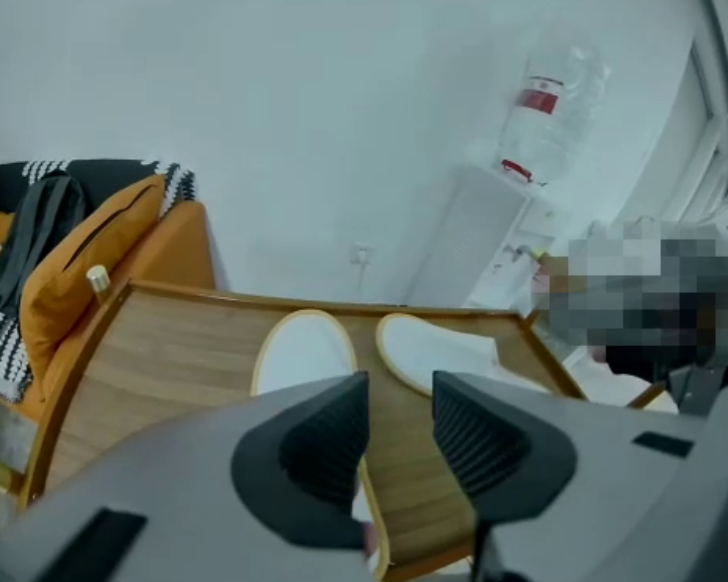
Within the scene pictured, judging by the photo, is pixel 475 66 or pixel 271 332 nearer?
pixel 271 332

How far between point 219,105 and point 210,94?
1.70 inches

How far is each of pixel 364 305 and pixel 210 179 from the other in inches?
27.12

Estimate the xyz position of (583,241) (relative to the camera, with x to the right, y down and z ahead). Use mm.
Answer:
(1296, -256, 1031)

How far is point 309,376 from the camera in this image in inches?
9.53

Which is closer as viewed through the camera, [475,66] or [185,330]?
[185,330]

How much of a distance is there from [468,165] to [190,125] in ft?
2.942

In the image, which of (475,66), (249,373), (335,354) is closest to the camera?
(249,373)

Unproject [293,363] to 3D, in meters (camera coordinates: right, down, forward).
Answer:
(-0.074, 0.077, 0.247)

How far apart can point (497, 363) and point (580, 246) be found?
136.9 cm

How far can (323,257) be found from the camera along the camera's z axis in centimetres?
90.5

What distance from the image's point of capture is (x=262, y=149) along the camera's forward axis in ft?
1.986

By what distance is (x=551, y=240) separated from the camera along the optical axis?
0.628 m

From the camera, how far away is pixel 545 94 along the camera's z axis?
38.1 cm

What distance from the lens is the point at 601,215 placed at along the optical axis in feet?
2.979

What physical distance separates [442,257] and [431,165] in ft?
1.144

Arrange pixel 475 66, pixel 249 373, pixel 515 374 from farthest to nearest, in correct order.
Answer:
pixel 475 66 > pixel 515 374 > pixel 249 373

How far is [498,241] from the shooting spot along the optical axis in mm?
600

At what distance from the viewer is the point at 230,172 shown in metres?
0.640

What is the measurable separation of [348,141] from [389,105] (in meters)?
0.162

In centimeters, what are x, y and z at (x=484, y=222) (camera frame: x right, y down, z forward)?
(36.7, -20.3, 63.9)

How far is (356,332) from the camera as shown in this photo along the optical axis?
0.306 m

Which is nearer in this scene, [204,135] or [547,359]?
[547,359]
